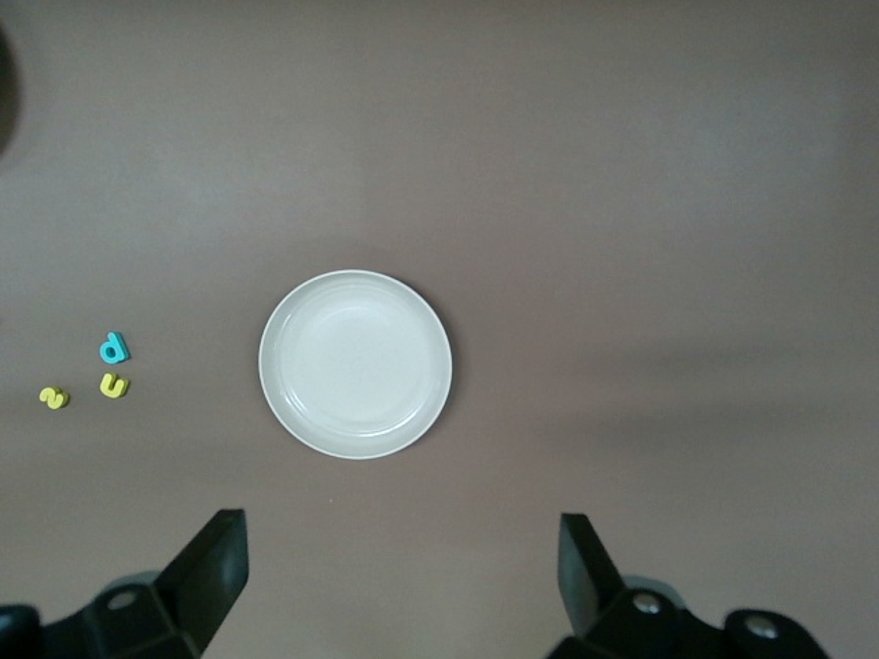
Query: is the beige plate over 300 mm wide
Answer yes or no.
Result: no
